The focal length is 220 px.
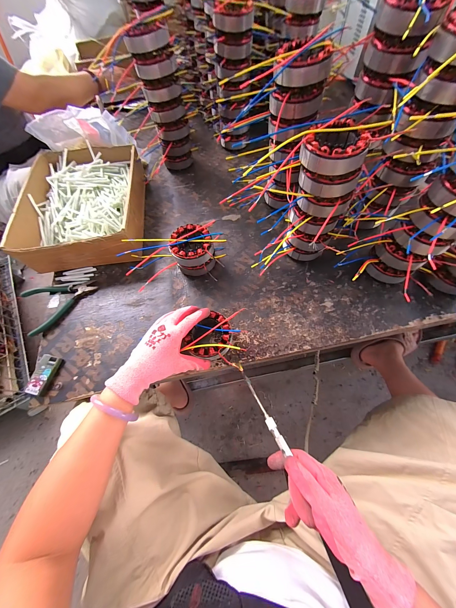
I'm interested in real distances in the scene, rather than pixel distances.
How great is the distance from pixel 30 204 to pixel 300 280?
0.621 m

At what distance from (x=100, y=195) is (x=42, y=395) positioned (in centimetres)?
43.6

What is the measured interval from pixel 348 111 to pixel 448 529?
624 millimetres

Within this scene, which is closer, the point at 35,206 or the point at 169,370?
the point at 169,370

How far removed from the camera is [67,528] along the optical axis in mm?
236

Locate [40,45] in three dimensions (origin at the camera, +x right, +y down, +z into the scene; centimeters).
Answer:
(-77.9, -107.0, 89.3)

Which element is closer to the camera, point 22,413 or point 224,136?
point 224,136

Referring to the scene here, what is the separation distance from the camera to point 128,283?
1.550 feet

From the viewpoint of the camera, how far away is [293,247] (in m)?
0.445

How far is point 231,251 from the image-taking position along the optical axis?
49.6 cm

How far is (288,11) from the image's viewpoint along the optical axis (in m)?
0.479

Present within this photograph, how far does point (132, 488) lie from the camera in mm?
293

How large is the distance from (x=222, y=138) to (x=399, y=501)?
0.921 m

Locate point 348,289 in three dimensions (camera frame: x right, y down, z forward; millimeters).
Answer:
(246, -30, 439)

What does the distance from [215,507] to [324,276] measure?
0.478 m

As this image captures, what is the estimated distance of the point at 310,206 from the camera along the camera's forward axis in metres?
0.372

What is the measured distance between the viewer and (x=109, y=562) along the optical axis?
0.884 ft

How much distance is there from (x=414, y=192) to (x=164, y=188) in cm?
57.5

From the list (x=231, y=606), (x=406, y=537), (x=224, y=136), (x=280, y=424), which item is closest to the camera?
(x=231, y=606)

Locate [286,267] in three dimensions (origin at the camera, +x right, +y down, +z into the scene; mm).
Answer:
(129, -80, 473)

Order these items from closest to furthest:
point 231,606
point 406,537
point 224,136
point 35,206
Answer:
point 231,606 < point 406,537 < point 35,206 < point 224,136

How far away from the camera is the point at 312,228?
0.388m
